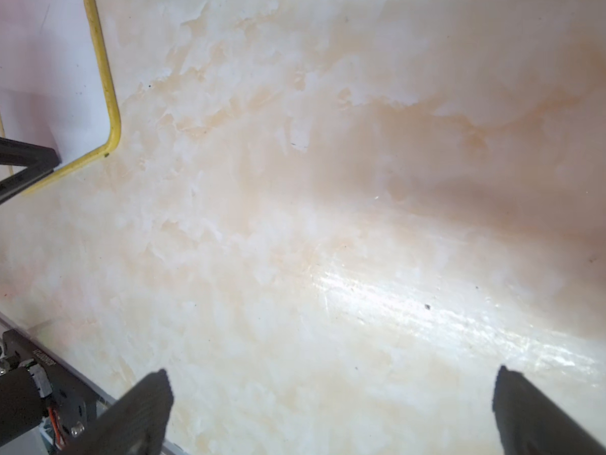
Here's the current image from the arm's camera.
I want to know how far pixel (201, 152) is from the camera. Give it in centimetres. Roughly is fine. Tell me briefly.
Along the camera's viewing axis, pixel (201, 152) is 22 centimetres out.

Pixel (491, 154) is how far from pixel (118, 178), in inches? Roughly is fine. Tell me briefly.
Going straight from pixel (118, 178) to pixel (491, 154) covers 10 inches.

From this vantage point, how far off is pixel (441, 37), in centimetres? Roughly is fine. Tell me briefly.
From the lens, pixel (441, 37) is about 13 centimetres away.

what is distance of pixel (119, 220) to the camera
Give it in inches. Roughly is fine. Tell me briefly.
Pixel (119, 220) has a depth from the camera of 11 inches.

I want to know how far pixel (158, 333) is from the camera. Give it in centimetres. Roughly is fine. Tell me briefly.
Along the camera's viewing axis, pixel (158, 333) is 28 centimetres out.

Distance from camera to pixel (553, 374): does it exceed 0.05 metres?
yep

